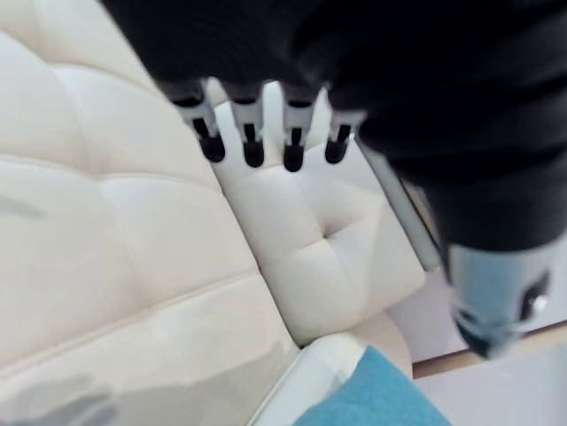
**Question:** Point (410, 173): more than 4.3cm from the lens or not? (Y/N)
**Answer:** Y

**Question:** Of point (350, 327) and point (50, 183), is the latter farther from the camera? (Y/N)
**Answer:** N

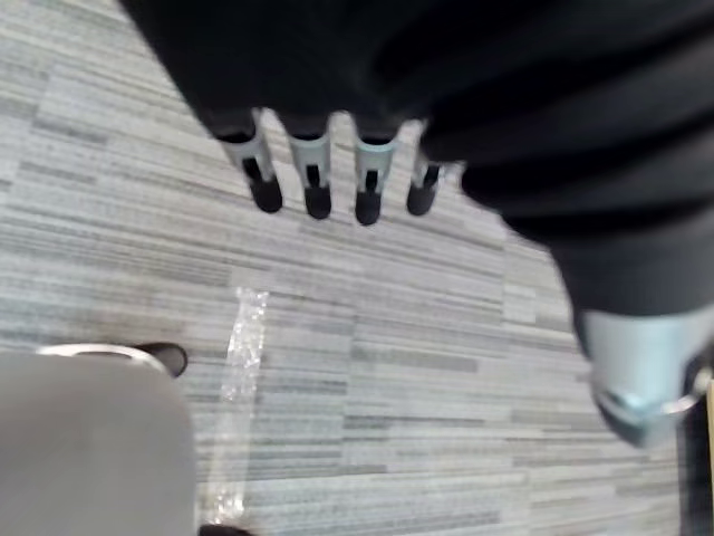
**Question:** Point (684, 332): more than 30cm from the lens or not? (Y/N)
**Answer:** N

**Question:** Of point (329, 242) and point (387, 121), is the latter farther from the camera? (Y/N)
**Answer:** N

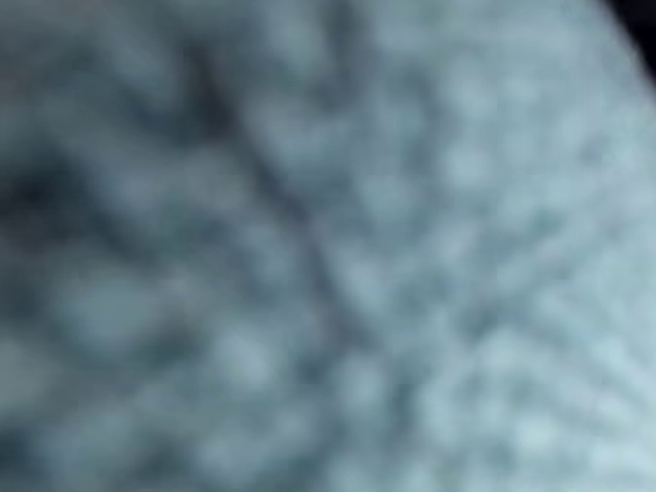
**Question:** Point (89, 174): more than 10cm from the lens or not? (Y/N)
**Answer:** N

